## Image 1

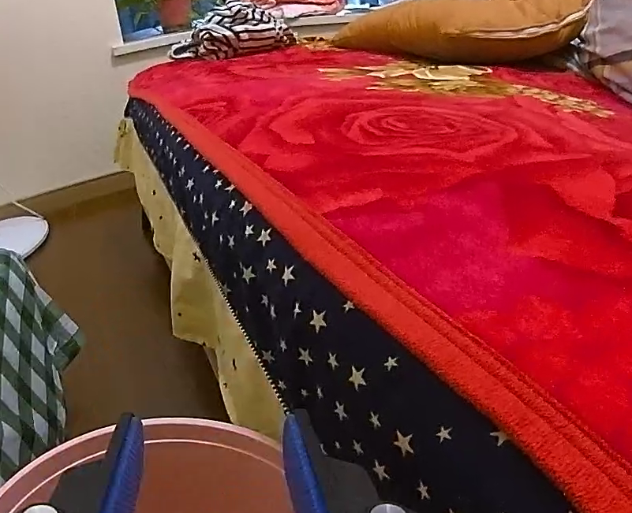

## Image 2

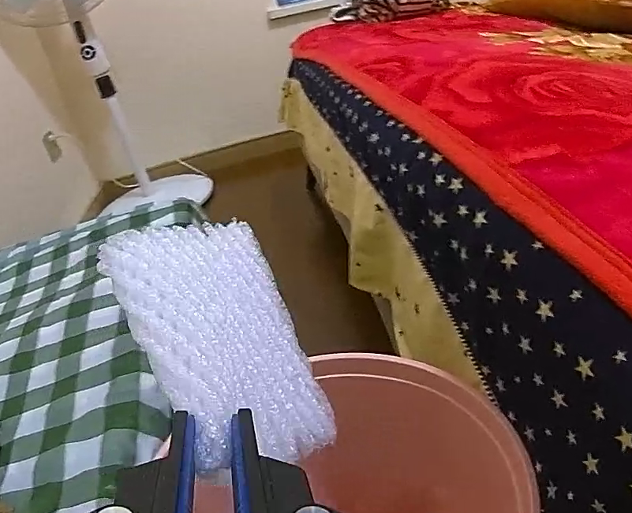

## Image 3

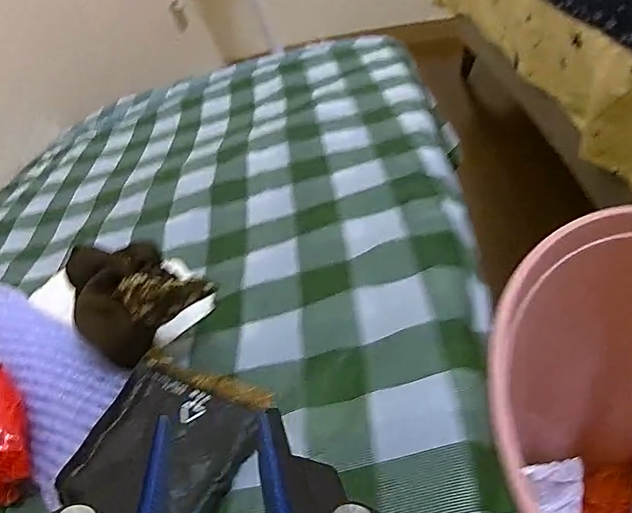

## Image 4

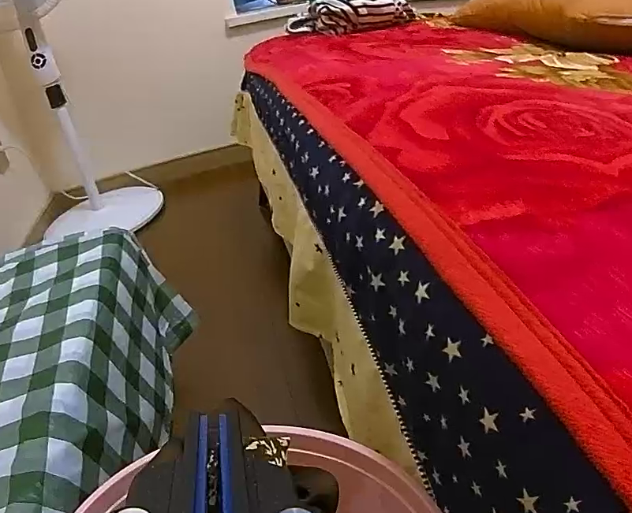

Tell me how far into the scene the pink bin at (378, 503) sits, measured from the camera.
28.1 cm

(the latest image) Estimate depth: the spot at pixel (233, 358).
88.3 cm

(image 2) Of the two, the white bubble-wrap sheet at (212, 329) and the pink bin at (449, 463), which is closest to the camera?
The white bubble-wrap sheet

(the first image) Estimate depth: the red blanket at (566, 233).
22.1 cm

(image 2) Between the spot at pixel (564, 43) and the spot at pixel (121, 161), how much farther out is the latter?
104.4 cm

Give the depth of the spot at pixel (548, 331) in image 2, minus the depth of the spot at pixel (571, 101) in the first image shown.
-30.4 cm

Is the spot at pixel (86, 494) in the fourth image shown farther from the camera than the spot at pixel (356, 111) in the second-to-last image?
No

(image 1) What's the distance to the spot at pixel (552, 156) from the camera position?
31.5 cm

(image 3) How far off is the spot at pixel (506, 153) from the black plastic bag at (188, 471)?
96.3 cm

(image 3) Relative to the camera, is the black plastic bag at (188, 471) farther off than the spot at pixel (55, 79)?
No

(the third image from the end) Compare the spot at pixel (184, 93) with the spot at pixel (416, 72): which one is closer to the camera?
The spot at pixel (416, 72)

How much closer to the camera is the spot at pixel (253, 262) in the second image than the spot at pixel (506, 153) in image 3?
79.8 cm

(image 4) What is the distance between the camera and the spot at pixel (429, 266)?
24.1 cm

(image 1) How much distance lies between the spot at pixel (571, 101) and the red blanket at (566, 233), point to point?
40.8 cm

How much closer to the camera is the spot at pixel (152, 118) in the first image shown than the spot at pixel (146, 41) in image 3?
30.3 cm

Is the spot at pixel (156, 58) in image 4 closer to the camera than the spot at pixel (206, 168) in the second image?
Yes

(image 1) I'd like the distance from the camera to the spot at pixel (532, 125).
39.5 cm

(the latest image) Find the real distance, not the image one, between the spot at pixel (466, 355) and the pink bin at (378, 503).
13.8 cm

